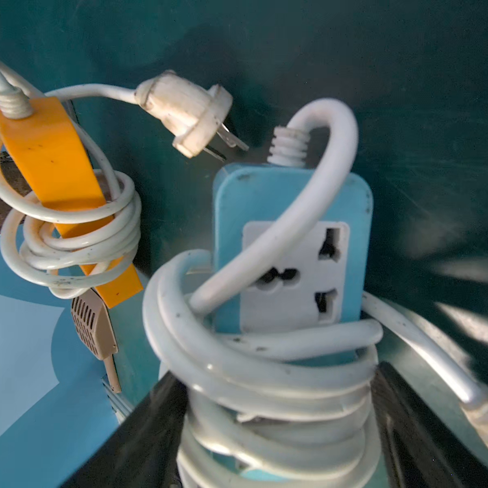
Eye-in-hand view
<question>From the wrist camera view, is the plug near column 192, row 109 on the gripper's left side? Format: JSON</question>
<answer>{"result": true}</answer>
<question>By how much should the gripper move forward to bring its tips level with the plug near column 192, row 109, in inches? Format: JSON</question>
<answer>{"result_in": 2.5}</answer>
